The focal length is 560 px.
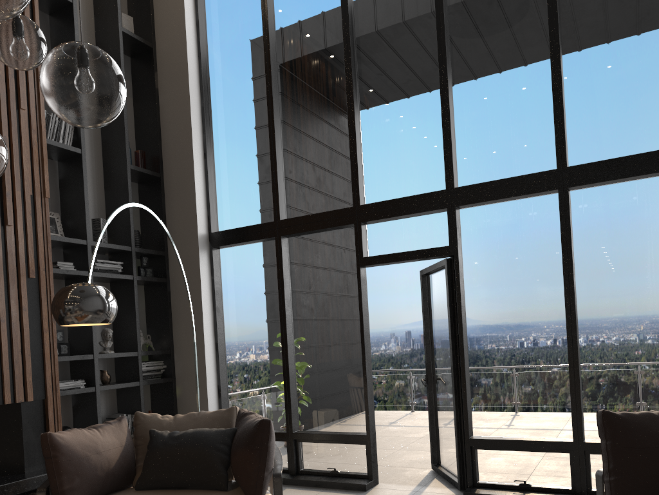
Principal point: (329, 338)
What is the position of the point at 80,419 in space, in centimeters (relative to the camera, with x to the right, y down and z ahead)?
(-228, 73, 516)

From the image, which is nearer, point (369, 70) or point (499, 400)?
point (499, 400)

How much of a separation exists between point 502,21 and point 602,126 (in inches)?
47.2

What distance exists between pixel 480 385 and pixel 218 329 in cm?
273

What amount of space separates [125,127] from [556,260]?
4184 millimetres

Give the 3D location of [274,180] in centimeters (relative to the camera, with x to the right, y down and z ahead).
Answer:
(-53, -154, 545)

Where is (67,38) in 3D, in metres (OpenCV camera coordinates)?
(-2.37, -2.71, 5.09)

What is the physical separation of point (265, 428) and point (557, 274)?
2573 millimetres

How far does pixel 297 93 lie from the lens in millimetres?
5422

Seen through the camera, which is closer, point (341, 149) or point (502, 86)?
point (502, 86)

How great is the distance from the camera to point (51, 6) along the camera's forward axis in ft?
16.7

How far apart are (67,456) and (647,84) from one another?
4645mm

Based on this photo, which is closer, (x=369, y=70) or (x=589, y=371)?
(x=589, y=371)

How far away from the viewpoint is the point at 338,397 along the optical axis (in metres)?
5.30

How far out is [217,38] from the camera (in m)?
5.87

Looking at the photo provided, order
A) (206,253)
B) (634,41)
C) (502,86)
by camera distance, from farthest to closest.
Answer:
(206,253) → (502,86) → (634,41)

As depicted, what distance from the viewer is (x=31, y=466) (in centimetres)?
435

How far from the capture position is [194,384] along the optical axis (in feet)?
19.0

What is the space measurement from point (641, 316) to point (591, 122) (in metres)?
1.49

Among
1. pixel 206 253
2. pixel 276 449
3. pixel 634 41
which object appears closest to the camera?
pixel 276 449

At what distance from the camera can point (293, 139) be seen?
215 inches

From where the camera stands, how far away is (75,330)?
16.9ft

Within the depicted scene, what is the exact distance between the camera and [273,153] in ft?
17.9
